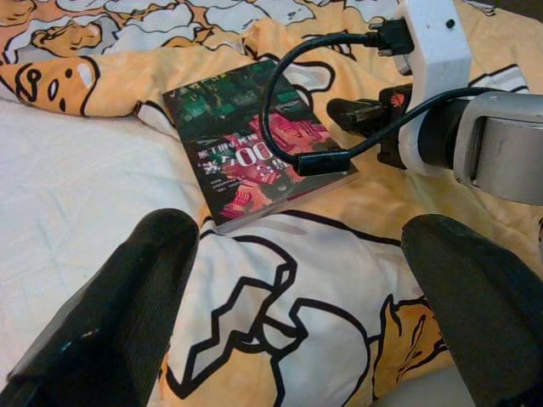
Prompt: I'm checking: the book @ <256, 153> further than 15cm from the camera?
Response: yes

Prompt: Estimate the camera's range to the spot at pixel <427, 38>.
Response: I'd say 21.4cm.

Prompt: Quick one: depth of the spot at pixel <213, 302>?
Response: 25.1cm.

